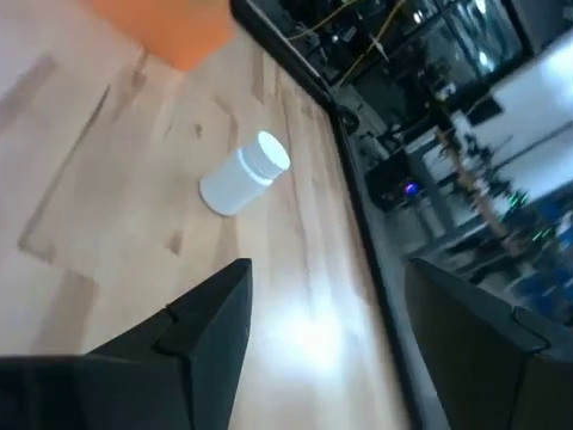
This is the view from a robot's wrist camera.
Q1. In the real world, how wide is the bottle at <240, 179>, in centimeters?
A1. 3.8 cm

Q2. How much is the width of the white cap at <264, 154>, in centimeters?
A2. 3.1 cm

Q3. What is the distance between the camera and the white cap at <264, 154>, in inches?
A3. 11.5 in

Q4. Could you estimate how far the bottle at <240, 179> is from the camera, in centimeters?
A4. 30.4 cm

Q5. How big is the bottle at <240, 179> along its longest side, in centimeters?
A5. 7.8 cm

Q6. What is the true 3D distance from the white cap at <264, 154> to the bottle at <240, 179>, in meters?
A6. 0.029 m

